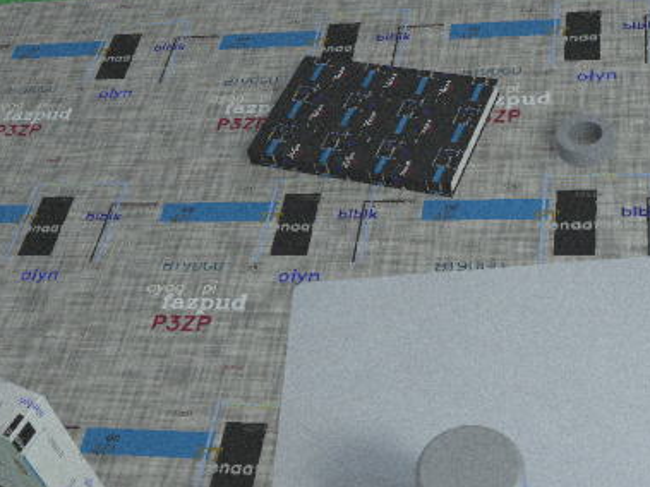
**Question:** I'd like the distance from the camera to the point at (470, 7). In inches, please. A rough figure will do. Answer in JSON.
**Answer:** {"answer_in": 50}

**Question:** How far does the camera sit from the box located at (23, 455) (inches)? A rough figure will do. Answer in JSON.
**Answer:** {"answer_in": 32}

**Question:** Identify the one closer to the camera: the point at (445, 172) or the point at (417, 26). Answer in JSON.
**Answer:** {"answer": "point at (445, 172)"}

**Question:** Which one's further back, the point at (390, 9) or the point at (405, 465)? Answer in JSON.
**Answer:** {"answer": "point at (390, 9)"}

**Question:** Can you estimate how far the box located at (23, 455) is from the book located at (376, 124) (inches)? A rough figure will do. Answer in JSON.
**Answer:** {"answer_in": 20}

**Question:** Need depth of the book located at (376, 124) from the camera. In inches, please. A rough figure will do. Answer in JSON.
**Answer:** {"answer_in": 45}

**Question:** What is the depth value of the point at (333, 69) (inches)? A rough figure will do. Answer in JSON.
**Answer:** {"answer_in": 48}

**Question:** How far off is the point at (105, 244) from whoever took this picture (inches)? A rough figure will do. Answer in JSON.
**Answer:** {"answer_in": 45}

